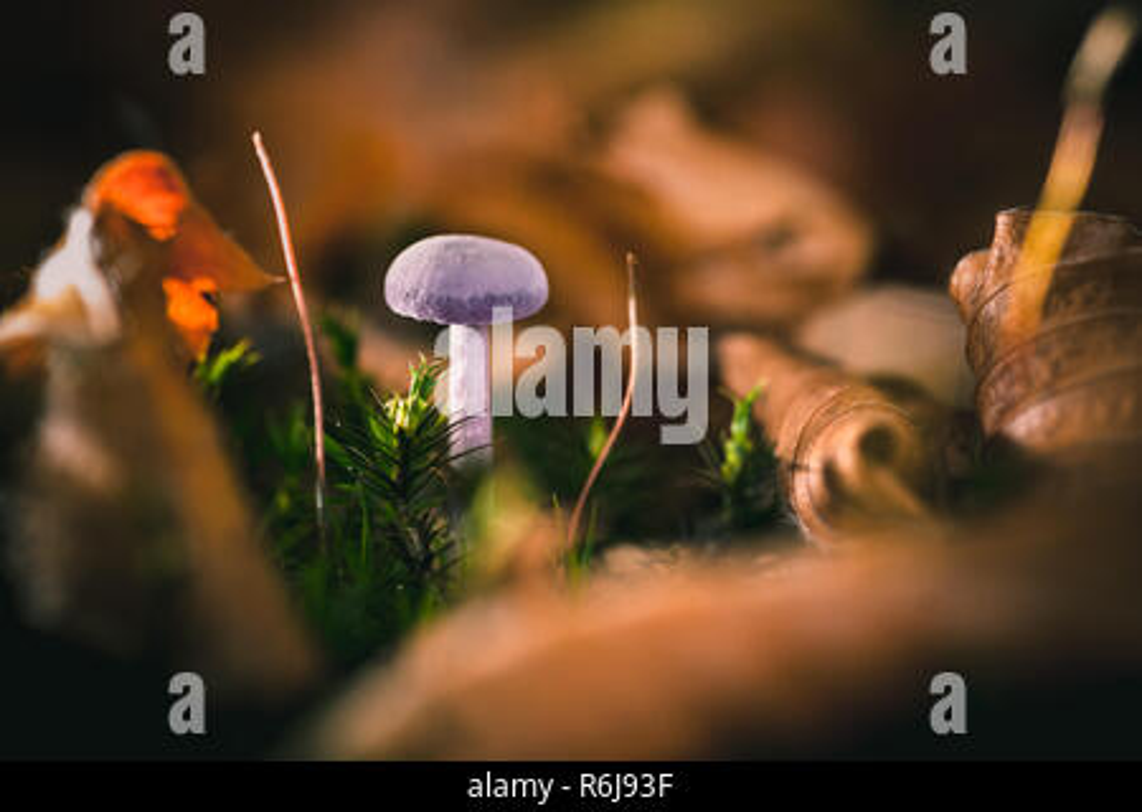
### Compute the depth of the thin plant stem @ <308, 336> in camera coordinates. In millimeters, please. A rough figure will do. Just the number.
129

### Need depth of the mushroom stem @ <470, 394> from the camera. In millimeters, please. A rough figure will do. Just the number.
176

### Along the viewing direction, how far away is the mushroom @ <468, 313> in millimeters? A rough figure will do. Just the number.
167

